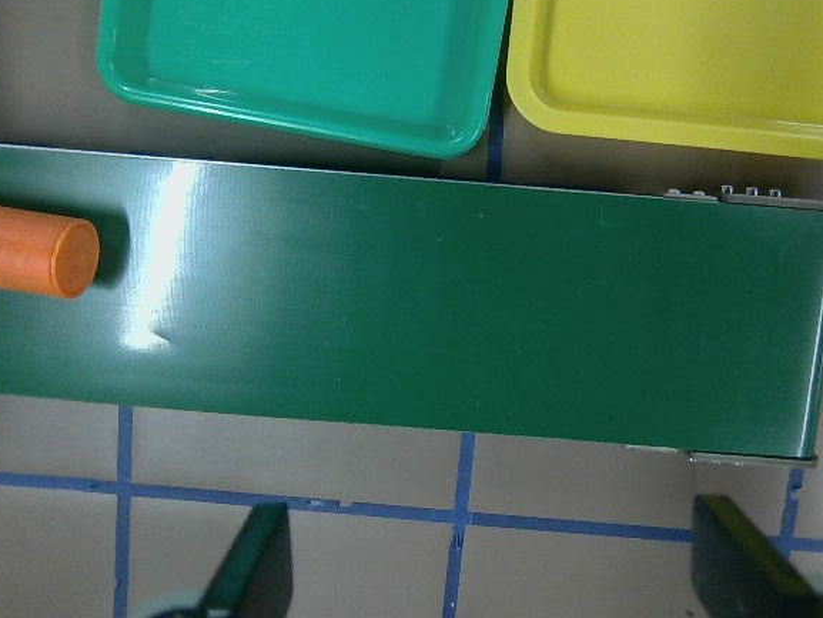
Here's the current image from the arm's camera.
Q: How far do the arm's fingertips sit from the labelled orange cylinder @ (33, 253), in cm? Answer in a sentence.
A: The labelled orange cylinder @ (33, 253) lies roughly 31.7 centimeters from the fingertips.
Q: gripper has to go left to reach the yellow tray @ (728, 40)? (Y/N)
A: N
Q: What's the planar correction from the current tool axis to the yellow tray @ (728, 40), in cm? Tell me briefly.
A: You'd move 17.7 centimeters right and 18.0 centimeters up.
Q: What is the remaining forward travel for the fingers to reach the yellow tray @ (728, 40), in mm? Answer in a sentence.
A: Moving straight along its axis, the tool tip reaches the level of the yellow tray @ (728, 40) after 296 millimeters.
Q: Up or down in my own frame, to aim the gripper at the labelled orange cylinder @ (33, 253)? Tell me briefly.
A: Move the gripper up.
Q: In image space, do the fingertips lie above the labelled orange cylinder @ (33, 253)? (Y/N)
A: N.
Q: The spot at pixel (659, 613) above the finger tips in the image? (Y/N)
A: N.
